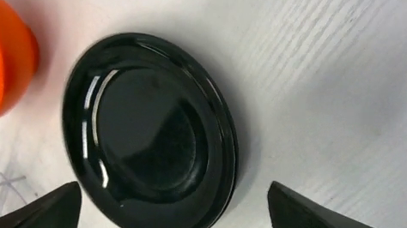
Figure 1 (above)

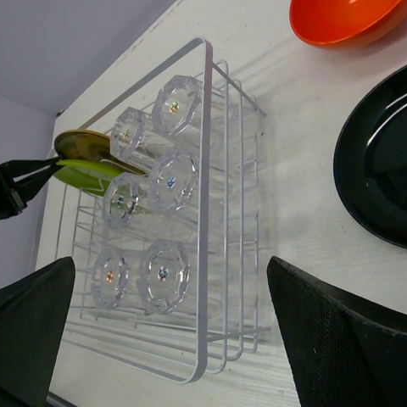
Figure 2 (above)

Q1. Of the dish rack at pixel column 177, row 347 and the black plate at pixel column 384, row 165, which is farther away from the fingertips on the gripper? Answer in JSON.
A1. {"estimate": "dish rack"}

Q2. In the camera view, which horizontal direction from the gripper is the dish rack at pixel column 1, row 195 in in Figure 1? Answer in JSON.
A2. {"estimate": "left"}

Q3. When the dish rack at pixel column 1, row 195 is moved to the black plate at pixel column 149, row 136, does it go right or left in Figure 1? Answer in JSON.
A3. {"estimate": "right"}

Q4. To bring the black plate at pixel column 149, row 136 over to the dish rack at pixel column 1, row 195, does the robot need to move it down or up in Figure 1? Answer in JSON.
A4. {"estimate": "down"}

